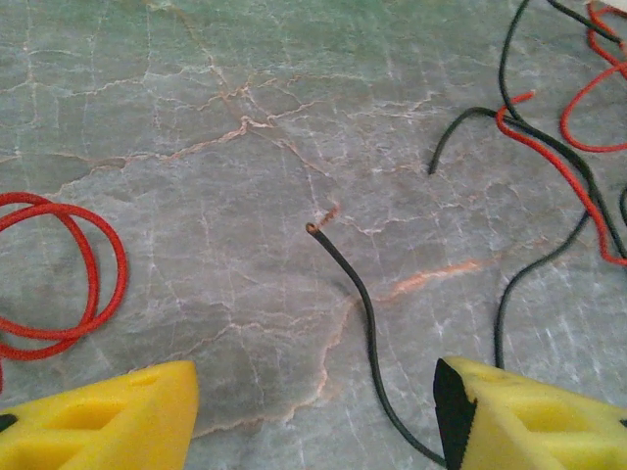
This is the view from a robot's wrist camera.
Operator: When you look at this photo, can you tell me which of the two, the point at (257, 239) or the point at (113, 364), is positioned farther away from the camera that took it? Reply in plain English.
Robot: As for the point at (257, 239) and the point at (113, 364), the farther away is the point at (257, 239).
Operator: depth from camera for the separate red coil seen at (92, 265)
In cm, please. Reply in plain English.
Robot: From the lens, the separate red coil seen at (92, 265) is about 13.9cm away.
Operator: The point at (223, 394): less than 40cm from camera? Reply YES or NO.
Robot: YES
